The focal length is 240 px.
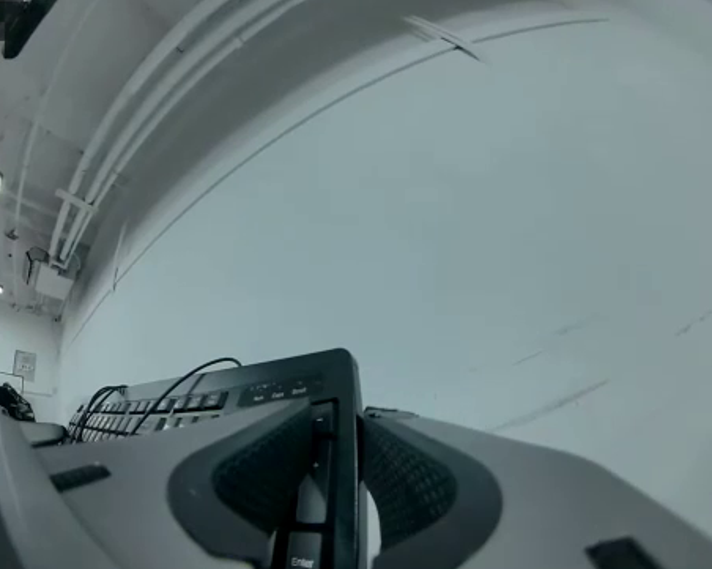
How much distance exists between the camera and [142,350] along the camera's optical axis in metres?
0.87

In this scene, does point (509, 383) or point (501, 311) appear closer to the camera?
point (509, 383)

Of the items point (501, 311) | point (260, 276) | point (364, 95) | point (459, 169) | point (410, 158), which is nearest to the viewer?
point (501, 311)

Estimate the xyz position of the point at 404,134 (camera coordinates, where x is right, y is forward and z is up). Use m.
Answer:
(0.148, 0.634, 0.440)

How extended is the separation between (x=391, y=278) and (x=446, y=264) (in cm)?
12.1

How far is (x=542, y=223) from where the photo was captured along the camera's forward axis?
1.404 feet

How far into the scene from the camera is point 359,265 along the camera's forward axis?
0.56m

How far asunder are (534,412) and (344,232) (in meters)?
0.56

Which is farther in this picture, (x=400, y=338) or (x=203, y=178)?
(x=203, y=178)

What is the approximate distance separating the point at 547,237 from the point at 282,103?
4.449ft

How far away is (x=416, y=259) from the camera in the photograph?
51.1 cm

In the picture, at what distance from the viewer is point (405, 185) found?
57.9cm

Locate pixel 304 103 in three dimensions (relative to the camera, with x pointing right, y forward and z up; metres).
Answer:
(-0.223, 0.931, 0.844)

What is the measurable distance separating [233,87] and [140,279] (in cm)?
156.3

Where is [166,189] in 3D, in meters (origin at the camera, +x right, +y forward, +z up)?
(-1.436, 1.425, 0.734)

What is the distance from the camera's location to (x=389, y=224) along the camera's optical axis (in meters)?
0.56

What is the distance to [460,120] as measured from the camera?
57.7cm

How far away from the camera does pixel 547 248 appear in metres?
0.41

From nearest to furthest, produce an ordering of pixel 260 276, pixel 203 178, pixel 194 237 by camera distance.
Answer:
pixel 260 276 < pixel 194 237 < pixel 203 178

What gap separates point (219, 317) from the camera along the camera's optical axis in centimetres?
69.7

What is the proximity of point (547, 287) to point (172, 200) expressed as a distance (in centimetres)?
190.2

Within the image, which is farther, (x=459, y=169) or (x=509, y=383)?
(x=459, y=169)

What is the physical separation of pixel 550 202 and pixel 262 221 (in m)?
0.81
